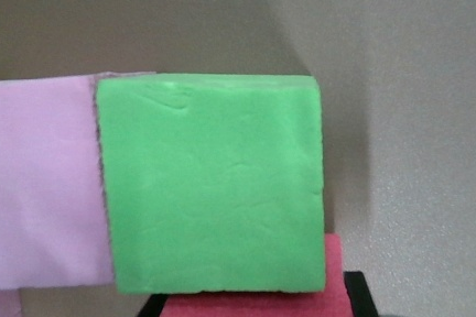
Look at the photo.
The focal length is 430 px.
<question>Asked to hand over the left-hand one of the two as seen in the picture, which would you give, the green block near (212, 182) or the pale block near (15, 186)?</question>
<answer>the pale block</answer>
<question>Would it be wrong to deny that the pale block near (15, 186) is to the right of the green block near (212, 182), from the camera's perspective?</question>
<answer>no</answer>
